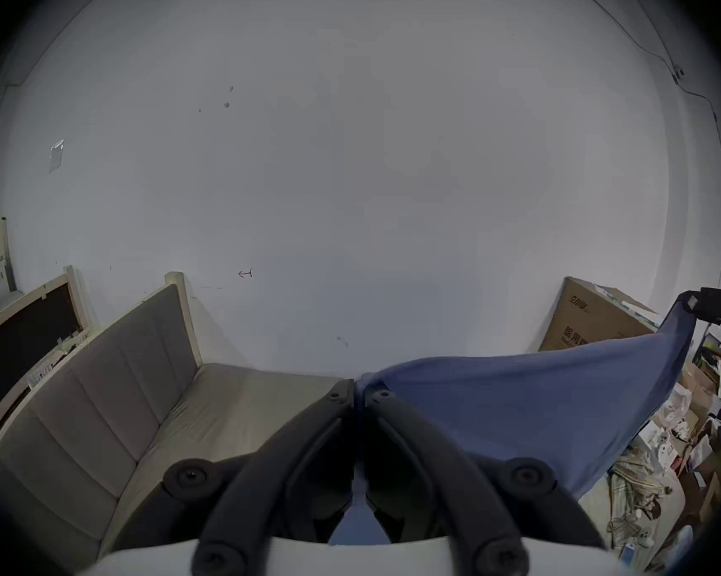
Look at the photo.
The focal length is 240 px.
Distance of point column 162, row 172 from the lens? 21.9 inches
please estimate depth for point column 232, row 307 29.5 inches
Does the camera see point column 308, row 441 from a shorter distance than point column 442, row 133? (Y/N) Y
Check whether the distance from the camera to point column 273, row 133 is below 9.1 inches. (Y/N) N
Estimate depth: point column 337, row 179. 24.5 inches
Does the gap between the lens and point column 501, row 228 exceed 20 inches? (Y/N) Y
